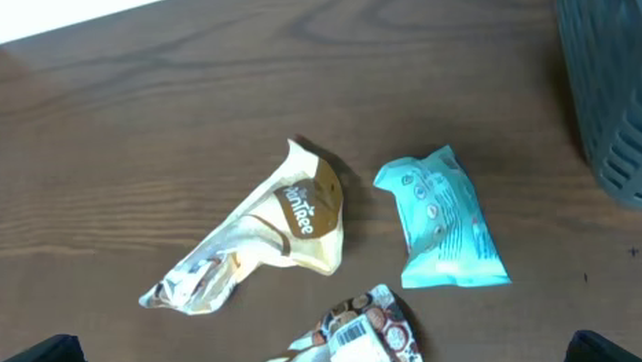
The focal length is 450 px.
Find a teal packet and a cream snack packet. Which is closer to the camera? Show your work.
Teal packet: pixel (452, 252), depth: about 33.5 cm
Cream snack packet: pixel (279, 231), depth: about 37.7 cm
Depths: 33.5 < 37.7
Answer: teal packet
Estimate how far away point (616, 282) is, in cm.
32.5
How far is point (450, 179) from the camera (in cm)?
35.0
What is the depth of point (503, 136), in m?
0.388
